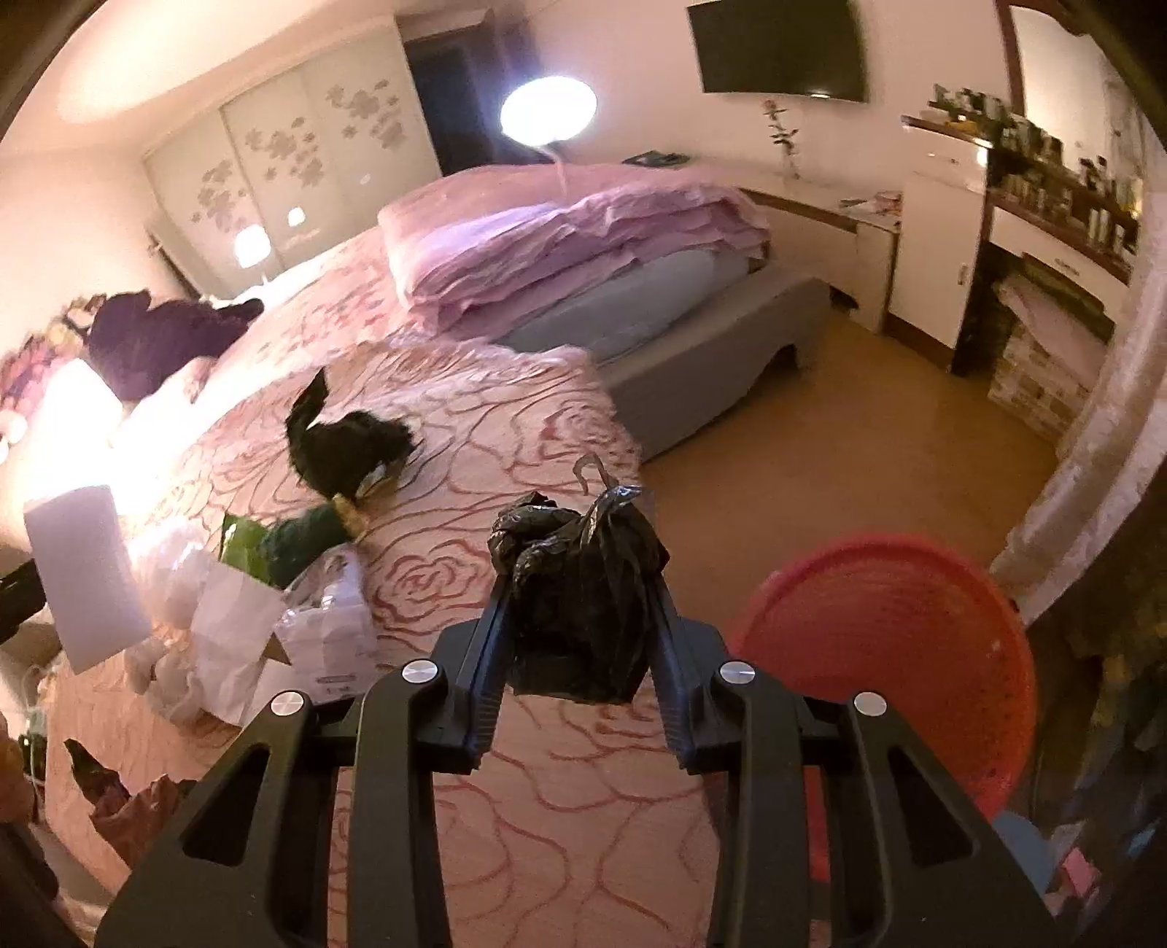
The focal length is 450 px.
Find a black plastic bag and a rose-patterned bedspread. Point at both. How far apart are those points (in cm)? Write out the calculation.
Black plastic bag: pixel (581, 574), depth: about 10.8 cm
Rose-patterned bedspread: pixel (577, 837), depth: about 12.9 cm
Difference across the image: about 11.1 cm
Depth difference = 12.9 - 10.8 = 2.1 cm
Total distance = sqrt(difference across the image^2 + depth difference^2) = sqrt(11.1^2 + 2.1^2) = 11.3 cm
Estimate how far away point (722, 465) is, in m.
1.029
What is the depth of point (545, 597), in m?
0.108
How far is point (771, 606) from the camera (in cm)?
23.4
